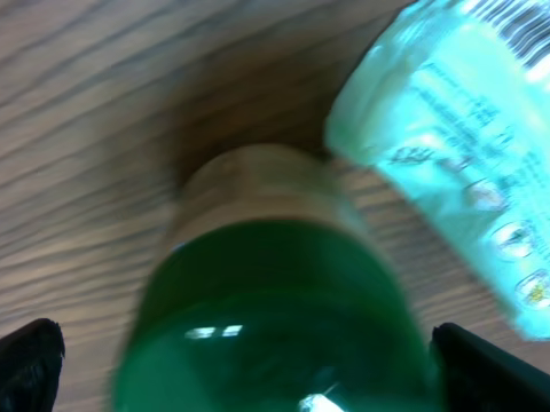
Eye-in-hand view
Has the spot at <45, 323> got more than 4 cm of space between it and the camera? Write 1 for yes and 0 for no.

1

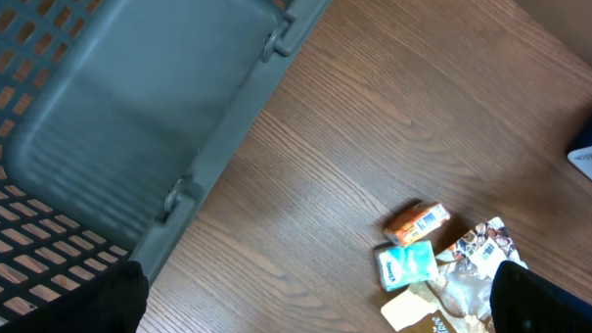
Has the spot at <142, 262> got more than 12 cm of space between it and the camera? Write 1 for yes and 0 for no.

1

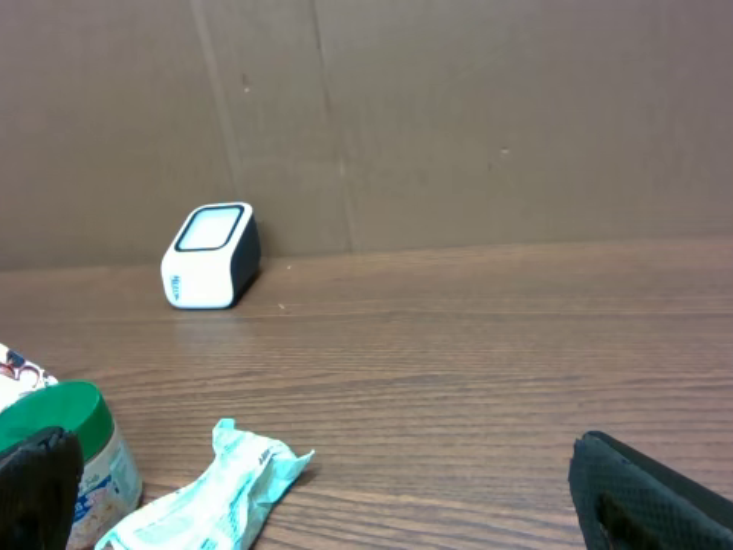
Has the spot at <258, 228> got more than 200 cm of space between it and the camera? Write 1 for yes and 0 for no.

0

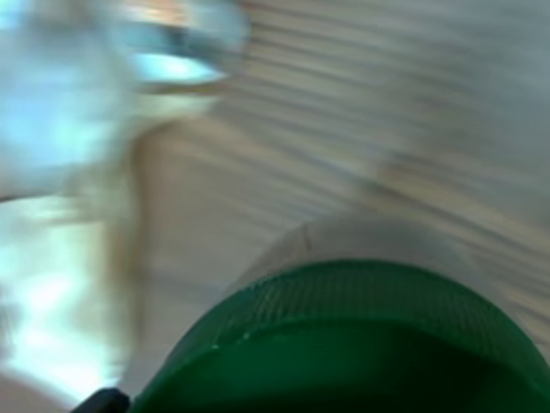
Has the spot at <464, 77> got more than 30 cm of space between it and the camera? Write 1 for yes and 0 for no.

0

